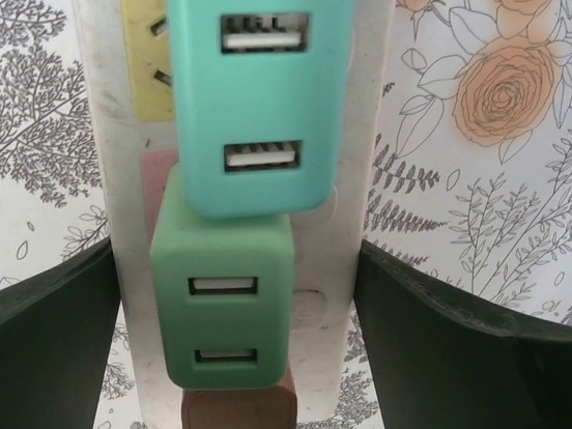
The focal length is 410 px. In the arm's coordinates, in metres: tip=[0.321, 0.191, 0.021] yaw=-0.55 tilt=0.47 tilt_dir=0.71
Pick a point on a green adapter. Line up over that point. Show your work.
Green adapter: pixel (222, 310)
Where the gripper would land: (237, 246)
Gap right in the picture ~ -0.012 m
Gap up in the picture ~ 0.025 m (measured parallel to the ground, though from here the point appears below the landing spot)
Picture right, in the arm's axes = (cos(yaw), sin(yaw)) = (cos(-0.55), sin(-0.55)) = (0.853, -0.523)
Picture up, in the arm's axes = (-sin(yaw), cos(yaw)) = (0.523, 0.853)
Move = gap right * picture right + gap up * picture up = -0.012 * (0.853, -0.523) + 0.025 * (0.523, 0.853) = (0.003, 0.028) m
Goal = tip + move = (0.321, 0.191) + (0.003, 0.028) = (0.324, 0.219) m
Length of the move = sqrt(0.003**2 + 0.028**2) = 0.028 m
Lined up to begin with (within 0.02 m)? 0.028 >= 0.02, so no
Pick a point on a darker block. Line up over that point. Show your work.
Darker block: pixel (238, 423)
Where the gripper would land: (237, 246)
Gap right in the picture ~ -0.008 m
Gap up in the picture ~ -0.018 m
Picture right, in the arm's axes = (cos(yaw), sin(yaw)) = (cos(-0.55), sin(-0.55)) = (0.853, -0.523)
Picture up, in the arm's axes = (-sin(yaw), cos(yaw)) = (0.523, 0.853)
Move = gap right * picture right + gap up * picture up = -0.008 * (0.853, -0.523) + (-0.018) * (0.523, 0.853) = (-0.016, -0.011) m
Goal = tip + move = (0.321, 0.191) + (-0.016, -0.011) = (0.305, 0.180) m
Length of the move = sqrt((-0.016)**2 + (-0.011)**2) = 0.019 m
Lined up to begin with (within 0.02 m)? 0.019 < 0.02, so yes
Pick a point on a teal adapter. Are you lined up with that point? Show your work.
Teal adapter: pixel (261, 83)
Where the gripper would land: (237, 246)
Gap right in the picture ~ -0.005 m (measured parallel to the ground, though from here the point appears right of the landing spot)
Gap up in the picture ~ 0.068 m
Picture right, in the arm's axes = (cos(yaw), sin(yaw)) = (cos(-0.55), sin(-0.55)) = (0.853, -0.523)
Picture up, in the arm's axes = (-sin(yaw), cos(yaw)) = (0.523, 0.853)
Move = gap right * picture right + gap up * picture up = -0.005 * (0.853, -0.523) + 0.068 * (0.523, 0.853) = (0.031, 0.061) m
Goal = tip + move = (0.321, 0.191) + (0.031, 0.061) = (0.352, 0.252) m
Length of the move = sqrt(0.031**2 + 0.061**2) = 0.068 m
Lined up (within 0.02 m)? 0.068 >= 0.02, so no
